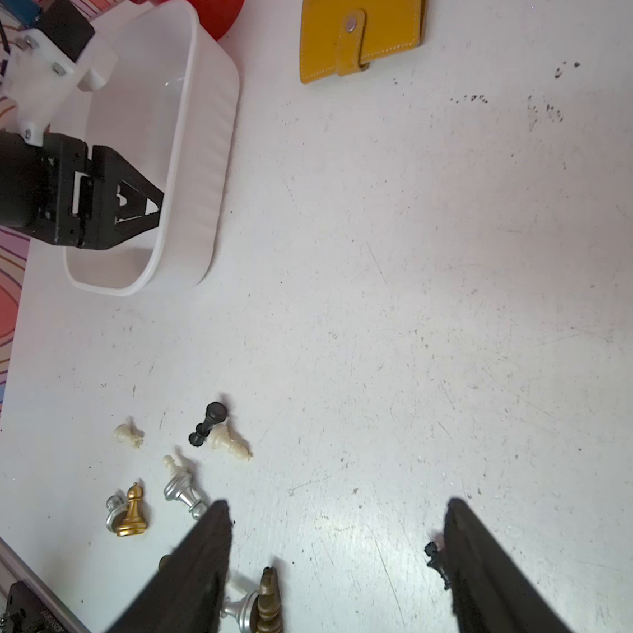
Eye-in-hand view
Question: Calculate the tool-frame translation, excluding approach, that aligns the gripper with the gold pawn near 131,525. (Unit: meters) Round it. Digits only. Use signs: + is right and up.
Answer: (-0.19, -0.24)

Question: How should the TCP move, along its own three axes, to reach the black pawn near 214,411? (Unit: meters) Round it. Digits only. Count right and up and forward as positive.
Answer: (-0.11, -0.13, 0.18)

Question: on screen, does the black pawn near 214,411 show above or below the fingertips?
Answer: above

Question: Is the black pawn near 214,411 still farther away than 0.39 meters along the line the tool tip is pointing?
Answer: no

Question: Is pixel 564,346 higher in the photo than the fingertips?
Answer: yes

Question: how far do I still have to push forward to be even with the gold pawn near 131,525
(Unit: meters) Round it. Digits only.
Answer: 0.16

